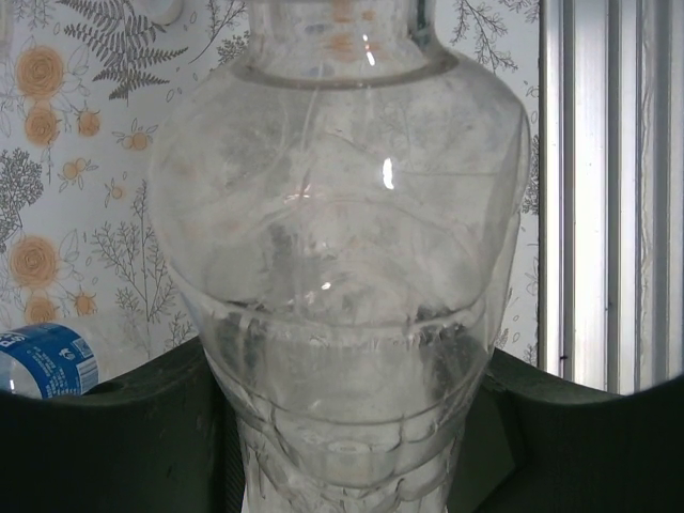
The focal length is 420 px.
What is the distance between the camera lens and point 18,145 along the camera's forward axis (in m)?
0.324

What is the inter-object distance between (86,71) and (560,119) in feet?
1.148

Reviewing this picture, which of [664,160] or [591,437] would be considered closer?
[591,437]

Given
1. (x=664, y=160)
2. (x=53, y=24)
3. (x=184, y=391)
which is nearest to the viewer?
(x=184, y=391)

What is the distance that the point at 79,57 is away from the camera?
0.317 m

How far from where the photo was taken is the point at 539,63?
28.4 cm

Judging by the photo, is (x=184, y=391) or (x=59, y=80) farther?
(x=59, y=80)

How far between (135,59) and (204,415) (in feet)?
1.039

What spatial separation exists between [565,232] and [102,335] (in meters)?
0.348

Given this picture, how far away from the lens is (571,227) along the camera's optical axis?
0.285m

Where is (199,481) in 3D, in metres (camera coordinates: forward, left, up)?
(0.083, 0.028, -0.045)

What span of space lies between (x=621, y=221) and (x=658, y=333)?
0.262 ft

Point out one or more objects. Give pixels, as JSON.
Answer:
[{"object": "bottle", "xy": [337, 267]}]

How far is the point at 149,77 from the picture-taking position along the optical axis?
31.2cm

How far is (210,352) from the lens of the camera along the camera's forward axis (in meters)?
0.097

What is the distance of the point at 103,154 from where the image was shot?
1.040 feet

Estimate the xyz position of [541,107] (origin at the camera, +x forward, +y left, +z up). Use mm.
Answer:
(285, -139, 103)

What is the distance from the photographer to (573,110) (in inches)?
11.13
